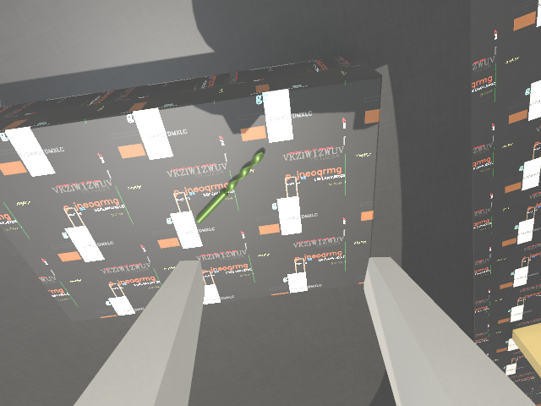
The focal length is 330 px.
Estimate the distance from the fingertips to the point at (x=392, y=253).

Approximately 20.2 centimeters

Estimate the distance from the fingertips to the box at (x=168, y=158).

Approximately 9.2 centimeters

Estimate the distance from the fingertips to the drill bit.

Approximately 7.9 centimeters

Estimate the distance from the fingertips to the point at (x=424, y=118).

Approximately 16.3 centimeters

Estimate the distance from the fingertips to the point at (x=122, y=205).

Approximately 11.3 centimeters

